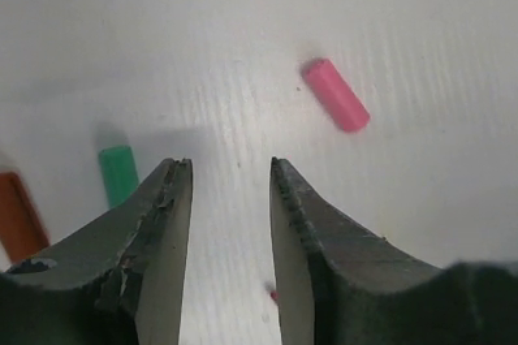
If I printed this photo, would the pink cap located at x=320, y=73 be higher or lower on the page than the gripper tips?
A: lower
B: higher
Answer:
B
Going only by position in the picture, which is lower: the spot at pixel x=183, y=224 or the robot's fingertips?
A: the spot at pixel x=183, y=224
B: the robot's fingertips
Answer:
A
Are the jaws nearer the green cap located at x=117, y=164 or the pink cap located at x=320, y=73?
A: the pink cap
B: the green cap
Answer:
B
